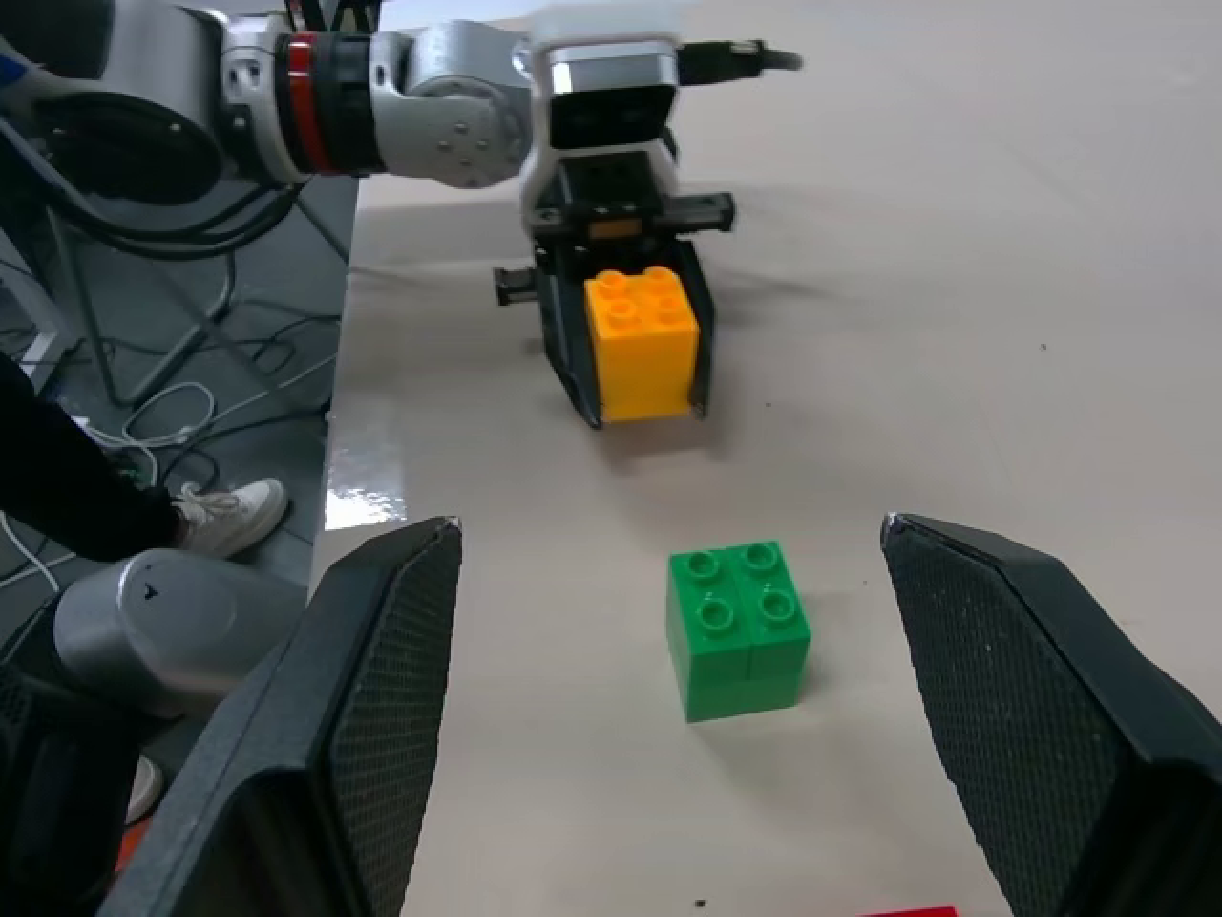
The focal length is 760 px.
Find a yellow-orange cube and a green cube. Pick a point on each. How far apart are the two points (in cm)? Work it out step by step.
Yellow-orange cube: pixel (642, 319), depth ≈ 24.8 cm
Green cube: pixel (736, 619), depth ≈ 18.8 cm
Offset in the image plane ≈ 8.8 cm
Depth offset = 24.8 - 18.8 = 6.0 cm
Straight-line distance = sqrt(offset in the image plane^2 + depth offset^2) = sqrt(8.8^2 + 6.0^2) = 10.7 cm
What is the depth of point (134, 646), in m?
0.334
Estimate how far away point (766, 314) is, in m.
0.334
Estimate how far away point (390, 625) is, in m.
0.072
